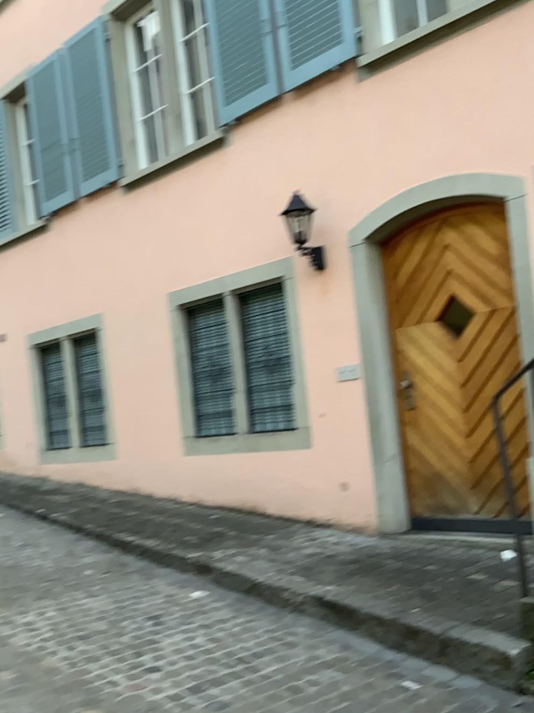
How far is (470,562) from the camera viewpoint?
15.4ft

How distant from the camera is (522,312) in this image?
489 centimetres

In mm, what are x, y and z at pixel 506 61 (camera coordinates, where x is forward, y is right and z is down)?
(4956, 1354, -1657)

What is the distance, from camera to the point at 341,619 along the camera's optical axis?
429cm

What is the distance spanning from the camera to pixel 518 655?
357cm

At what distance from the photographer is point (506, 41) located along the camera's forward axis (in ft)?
16.3

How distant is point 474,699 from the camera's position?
3.40 meters

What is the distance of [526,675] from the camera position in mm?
3497

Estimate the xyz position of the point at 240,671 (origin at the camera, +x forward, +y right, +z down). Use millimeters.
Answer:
(3747, -119, 1392)

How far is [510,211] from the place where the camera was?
4.97m

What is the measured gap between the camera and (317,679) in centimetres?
364
